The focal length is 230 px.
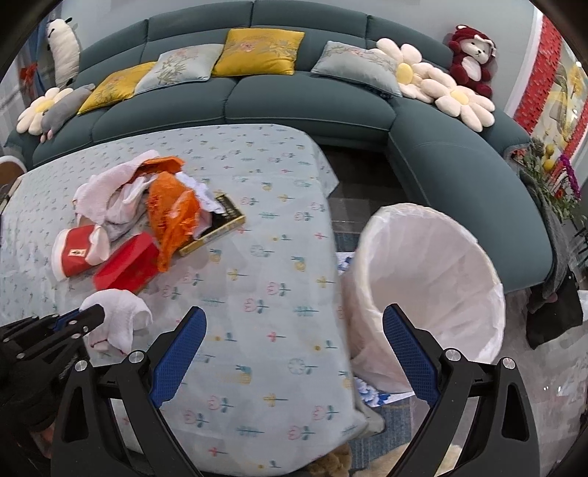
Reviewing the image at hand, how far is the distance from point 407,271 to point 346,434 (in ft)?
1.031

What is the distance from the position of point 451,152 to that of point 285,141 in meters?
0.577

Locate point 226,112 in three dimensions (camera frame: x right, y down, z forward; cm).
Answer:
(-26.5, -51.6, 73.4)

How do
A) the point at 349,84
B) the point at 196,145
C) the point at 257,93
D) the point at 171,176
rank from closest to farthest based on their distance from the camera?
the point at 171,176, the point at 196,145, the point at 257,93, the point at 349,84

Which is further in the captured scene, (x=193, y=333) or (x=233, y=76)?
(x=233, y=76)

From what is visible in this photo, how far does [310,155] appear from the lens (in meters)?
0.387

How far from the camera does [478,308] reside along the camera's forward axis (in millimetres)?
252

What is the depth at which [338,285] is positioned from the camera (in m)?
0.248

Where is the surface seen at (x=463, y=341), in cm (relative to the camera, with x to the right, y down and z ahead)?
(24.0, 13.5, 23.9)

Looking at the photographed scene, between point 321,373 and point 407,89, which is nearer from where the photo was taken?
point 321,373

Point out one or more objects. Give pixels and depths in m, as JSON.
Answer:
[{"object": "teal sofa", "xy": [294, 99], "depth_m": 0.739}, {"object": "tissue", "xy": [121, 312], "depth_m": 0.155}, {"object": "black-and-gold box", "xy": [221, 220], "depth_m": 0.268}, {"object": "white-lined trash bin", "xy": [426, 290], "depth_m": 0.378}]

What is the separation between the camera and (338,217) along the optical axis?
905mm

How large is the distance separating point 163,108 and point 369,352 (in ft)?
3.364

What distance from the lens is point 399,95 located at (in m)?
0.799

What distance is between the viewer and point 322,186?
35.2 cm

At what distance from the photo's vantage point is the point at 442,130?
2.266ft

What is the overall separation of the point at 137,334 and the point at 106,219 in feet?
0.597

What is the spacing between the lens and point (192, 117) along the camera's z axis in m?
0.722
